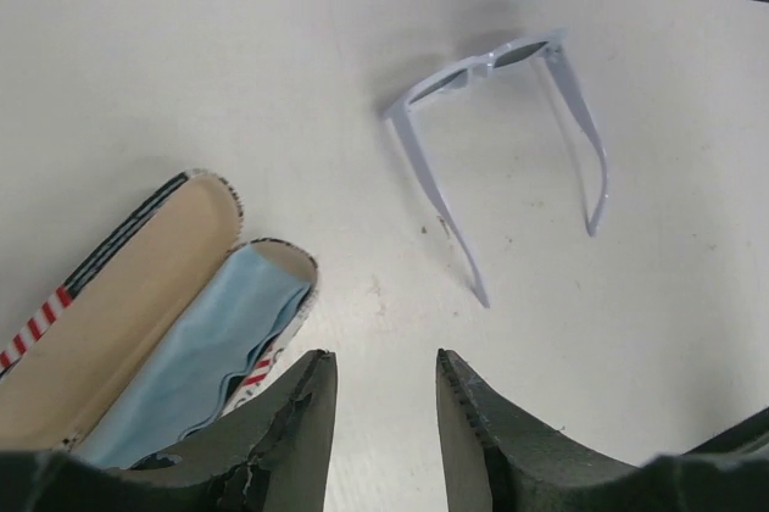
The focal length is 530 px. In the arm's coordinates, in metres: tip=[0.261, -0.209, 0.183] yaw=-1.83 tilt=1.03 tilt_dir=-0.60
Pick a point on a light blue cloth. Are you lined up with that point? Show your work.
Light blue cloth: at (244, 307)
Going straight down, the gripper lands at: (252, 355)
Error right in the picture ≈ -0.010 m
Error up in the picture ≈ 0.025 m
Picture right, in the arm's axes = (cos(yaw), sin(yaw)) = (cos(-1.83), sin(-1.83)) = (-0.256, -0.967)
Picture up, in the arm's axes = (-sin(yaw), cos(yaw)) = (0.967, -0.256)
Move = error right * picture right + error up * picture up = -0.010 * (-0.256, -0.967) + 0.025 * (0.967, -0.256) = (0.027, 0.003) m
Target = tip + move = (0.261, -0.209) + (0.027, 0.003) = (0.288, -0.206) m
Distance to move = sqrt(0.027^2 + 0.003^2) = 0.027 m
Lined up (within 0.02 m)? 0.027 >= 0.02, so no
